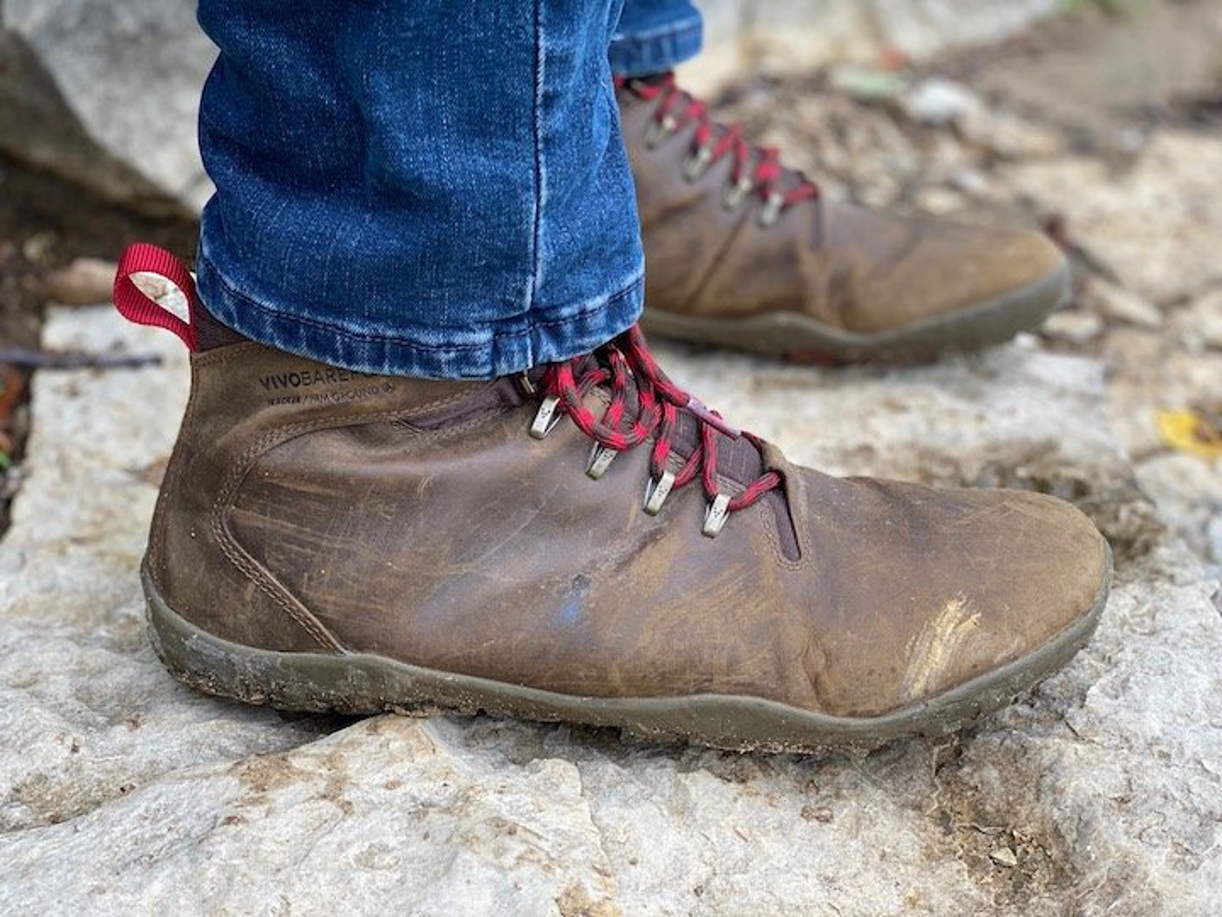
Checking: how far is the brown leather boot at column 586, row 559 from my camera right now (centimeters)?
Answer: 64.0
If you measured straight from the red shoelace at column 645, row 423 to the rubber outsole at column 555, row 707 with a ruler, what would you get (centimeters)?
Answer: 9.2
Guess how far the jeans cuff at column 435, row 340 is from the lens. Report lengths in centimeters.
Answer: 60.8
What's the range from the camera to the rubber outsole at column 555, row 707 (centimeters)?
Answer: 64.4
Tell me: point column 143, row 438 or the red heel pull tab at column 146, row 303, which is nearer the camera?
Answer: red heel pull tab at column 146, row 303
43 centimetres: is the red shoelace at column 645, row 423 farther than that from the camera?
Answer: yes
